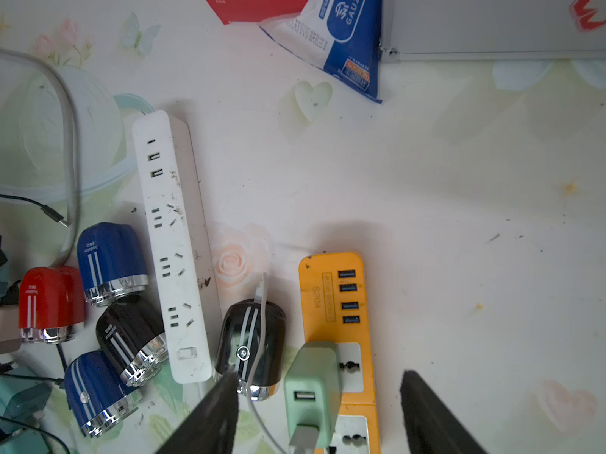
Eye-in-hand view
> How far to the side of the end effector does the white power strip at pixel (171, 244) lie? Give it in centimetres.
13.4 centimetres to the left.
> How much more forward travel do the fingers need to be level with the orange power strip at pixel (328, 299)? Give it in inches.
Around 3.6 inches to go.
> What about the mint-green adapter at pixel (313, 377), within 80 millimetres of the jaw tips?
Yes.
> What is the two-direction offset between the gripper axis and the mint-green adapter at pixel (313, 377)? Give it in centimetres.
In the end effector's frame, pointing the fingers straight at the mint-green adapter at pixel (313, 377) calls for a shift of 0.5 centimetres to the left and 4.6 centimetres down.
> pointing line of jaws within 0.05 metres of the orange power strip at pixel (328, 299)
Yes.
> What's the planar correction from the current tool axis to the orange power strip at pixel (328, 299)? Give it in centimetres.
Move 0.5 centimetres to the right and 3.8 centimetres down.
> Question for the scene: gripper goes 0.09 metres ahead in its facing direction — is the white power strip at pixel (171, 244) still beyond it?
Yes.
